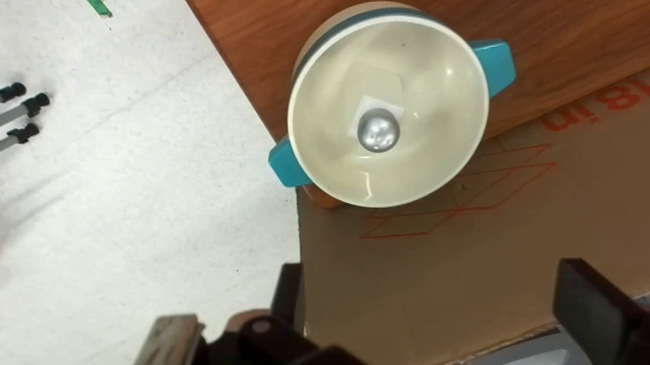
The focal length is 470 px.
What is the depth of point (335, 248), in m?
0.36
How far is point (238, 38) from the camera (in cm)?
31.4
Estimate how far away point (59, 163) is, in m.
1.16
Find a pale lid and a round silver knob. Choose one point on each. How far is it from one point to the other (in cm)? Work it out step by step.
Pale lid: pixel (428, 159), depth ≈ 30.9 cm
Round silver knob: pixel (378, 130), depth ≈ 26.8 cm
Offset across the image ≈ 3.7 cm
Depth offset = 30.9 - 26.8 = 4.1 cm
Distance = √(offset across the image² + depth offset²) = √(3.7² + 4.1²) = 5.5 cm
